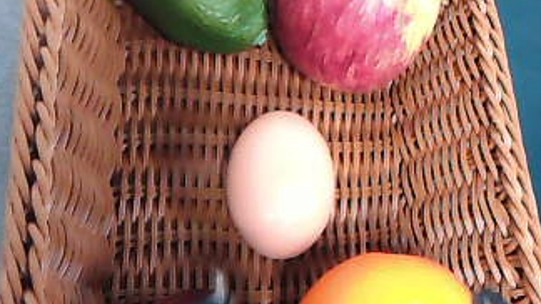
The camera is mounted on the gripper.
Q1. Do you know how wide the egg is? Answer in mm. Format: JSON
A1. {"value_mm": 43}

